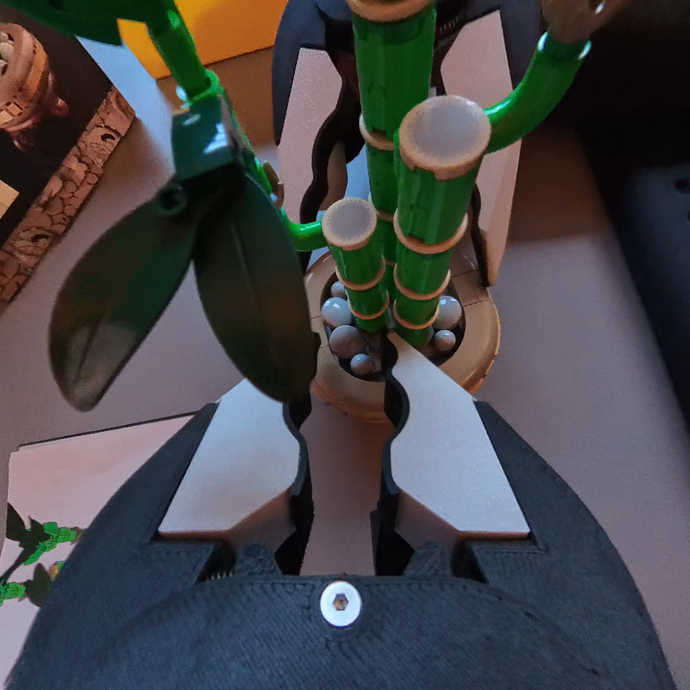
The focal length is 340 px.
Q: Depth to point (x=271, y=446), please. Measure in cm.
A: I'd estimate 8.0 cm.
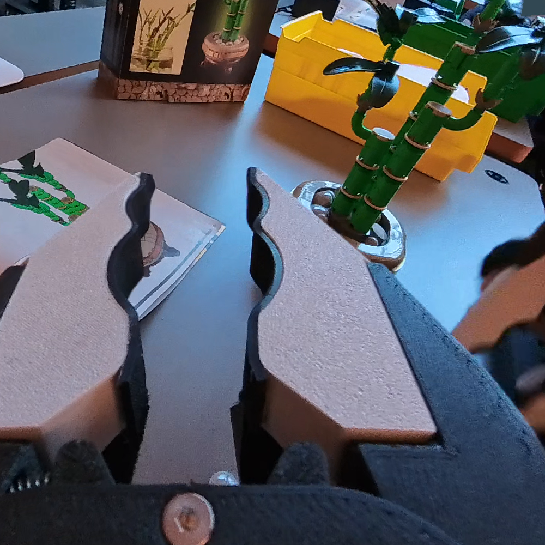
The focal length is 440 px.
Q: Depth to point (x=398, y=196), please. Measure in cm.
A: I'd estimate 53.5 cm.
